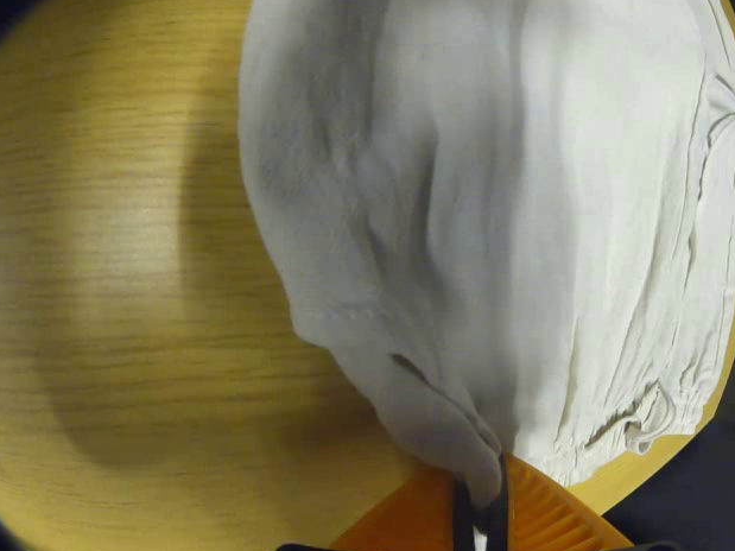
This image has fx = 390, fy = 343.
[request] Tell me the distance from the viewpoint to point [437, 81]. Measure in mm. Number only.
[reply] 101
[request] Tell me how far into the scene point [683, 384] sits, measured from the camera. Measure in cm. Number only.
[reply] 18.5
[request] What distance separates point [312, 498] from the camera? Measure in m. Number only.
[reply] 0.107
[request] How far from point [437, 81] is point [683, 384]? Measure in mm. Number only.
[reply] 263
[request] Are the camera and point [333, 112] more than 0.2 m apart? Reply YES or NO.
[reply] NO.
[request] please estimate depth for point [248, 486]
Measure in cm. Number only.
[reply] 9.8
